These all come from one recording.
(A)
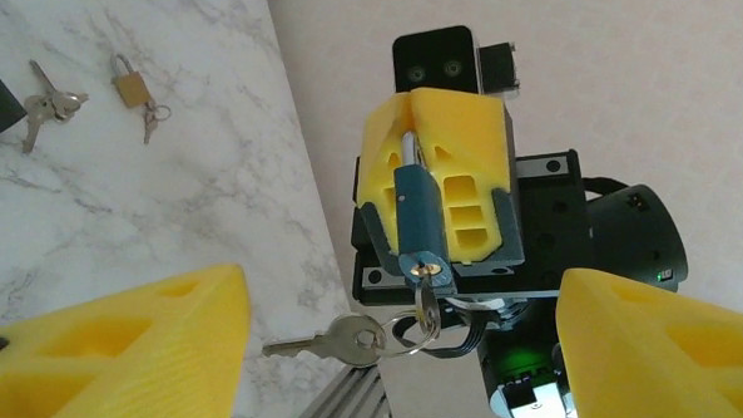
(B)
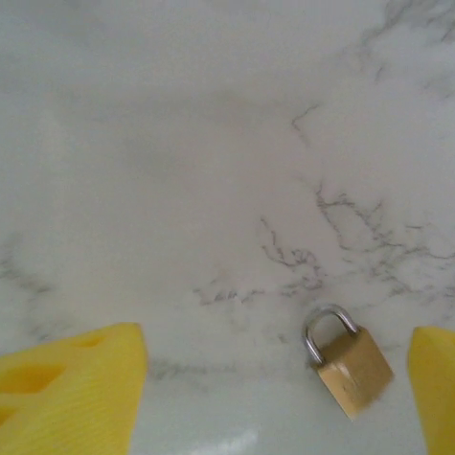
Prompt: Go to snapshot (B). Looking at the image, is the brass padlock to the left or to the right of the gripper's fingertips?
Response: right

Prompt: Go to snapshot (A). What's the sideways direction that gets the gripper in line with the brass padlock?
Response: left

